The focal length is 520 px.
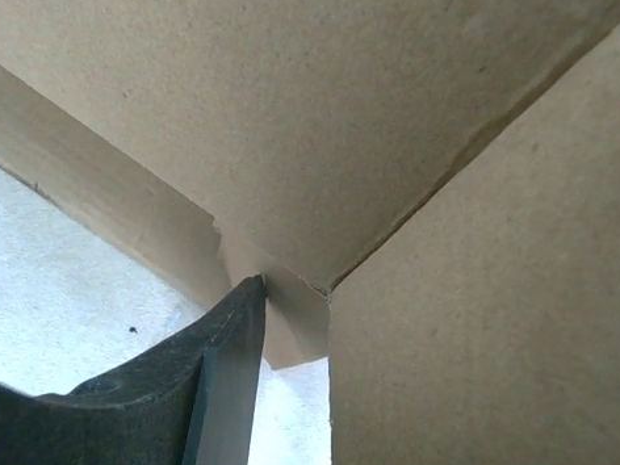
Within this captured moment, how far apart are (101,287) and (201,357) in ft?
0.371

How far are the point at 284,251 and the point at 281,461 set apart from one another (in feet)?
0.363

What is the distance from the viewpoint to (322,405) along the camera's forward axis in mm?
203

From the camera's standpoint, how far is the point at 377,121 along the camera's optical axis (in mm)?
87

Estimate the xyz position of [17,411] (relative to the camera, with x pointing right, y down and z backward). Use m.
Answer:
(-0.022, 0.013, -0.039)

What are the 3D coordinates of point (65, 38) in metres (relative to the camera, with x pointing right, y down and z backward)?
(-0.049, -0.038, -0.103)

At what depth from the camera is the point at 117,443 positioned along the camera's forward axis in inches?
1.90

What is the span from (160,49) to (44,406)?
0.236 feet

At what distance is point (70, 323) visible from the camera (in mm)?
180

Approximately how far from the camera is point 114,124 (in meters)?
0.112

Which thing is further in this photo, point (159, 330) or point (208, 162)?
point (159, 330)

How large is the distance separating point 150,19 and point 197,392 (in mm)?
65

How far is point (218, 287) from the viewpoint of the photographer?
7.61 inches

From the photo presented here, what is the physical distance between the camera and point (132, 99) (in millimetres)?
106

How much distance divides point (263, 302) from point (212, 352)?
0.054 meters

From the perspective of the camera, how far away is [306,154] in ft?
0.319

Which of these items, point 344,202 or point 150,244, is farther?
point 150,244

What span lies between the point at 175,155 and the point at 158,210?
8.3cm

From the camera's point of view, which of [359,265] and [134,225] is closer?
[359,265]

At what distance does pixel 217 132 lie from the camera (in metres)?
0.102

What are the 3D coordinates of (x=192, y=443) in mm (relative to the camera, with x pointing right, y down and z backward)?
(-16, 29, -72)
